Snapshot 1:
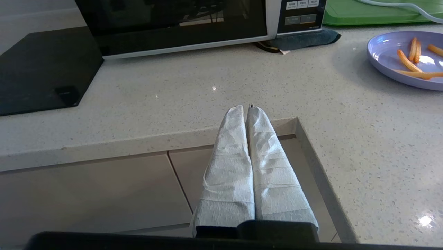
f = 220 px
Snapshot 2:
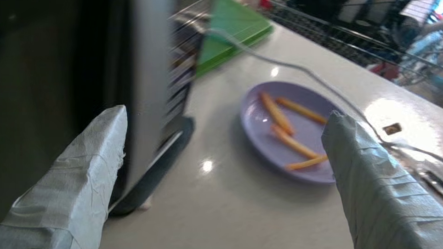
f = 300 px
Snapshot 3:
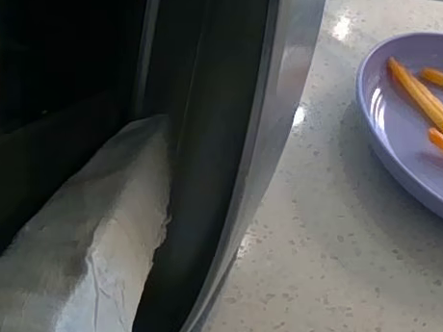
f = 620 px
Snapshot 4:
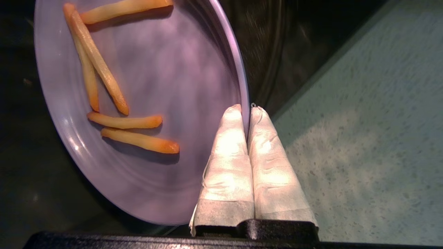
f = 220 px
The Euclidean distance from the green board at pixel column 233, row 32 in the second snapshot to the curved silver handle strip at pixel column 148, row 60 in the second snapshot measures 48.2 cm.
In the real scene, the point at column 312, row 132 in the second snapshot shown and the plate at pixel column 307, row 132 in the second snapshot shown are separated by 1.0 cm, point to point.
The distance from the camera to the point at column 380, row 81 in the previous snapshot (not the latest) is 44.0 cm.
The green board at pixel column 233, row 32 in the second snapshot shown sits 60.8 cm from the camera.
